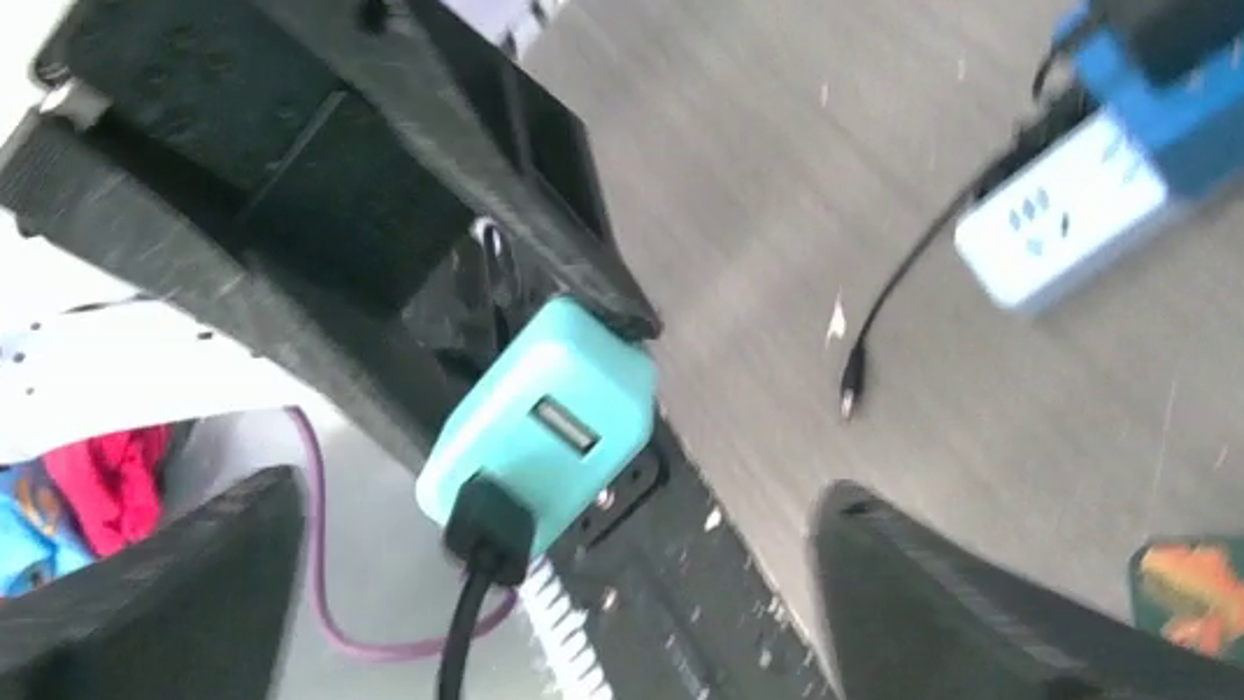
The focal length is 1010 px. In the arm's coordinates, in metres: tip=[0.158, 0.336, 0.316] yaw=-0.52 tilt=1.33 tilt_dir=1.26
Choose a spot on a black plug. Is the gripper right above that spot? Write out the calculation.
Black plug: at (494, 529)
Spot straight below the gripper: (1099, 663)
Offset right in the image: about -0.018 m
Offset up in the image: about 0.000 m
Image right, in the arm's axes = (cos(yaw), sin(yaw)) = (cos(-0.52), sin(-0.52)) = (0.868, -0.497)
Image up, in the arm's axes = (-sin(yaw), cos(yaw)) = (0.497, 0.868)
Move = offset right * image right + offset up * image up = -0.018 * (0.868, -0.497) + 0.000 * (0.497, 0.868) = (-0.016, 0.009) m
Target = tip + move = (0.158, 0.336) + (-0.016, 0.009) = (0.142, 0.345) m
Length of the move = sqrt((-0.016)^2 + 0.009^2) = 0.018 m
Lined up (within 0.02 m)? 0.018 < 0.02, so yes
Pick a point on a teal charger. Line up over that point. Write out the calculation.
Teal charger: at (547, 426)
Spot straight below the gripper: (1099, 663)
Offset right in the image: about -0.012 m
Offset up in the image: about 0.017 m
Image right, in the arm's axes = (cos(yaw), sin(yaw)) = (cos(-0.52), sin(-0.52)) = (0.868, -0.497)
Image up, in the arm's axes = (-sin(yaw), cos(yaw)) = (0.497, 0.868)
Move = offset right * image right + offset up * image up = -0.012 * (0.868, -0.497) + 0.017 * (0.497, 0.868) = (-0.002, 0.021) m
Target = tip + move = (0.158, 0.336) + (-0.002, 0.021) = (0.156, 0.357) m
Length of the move = sqrt((-0.002)^2 + 0.021^2) = 0.021 m
Lined up before the move (within 0.02 m)? 0.021 >= 0.02, so no
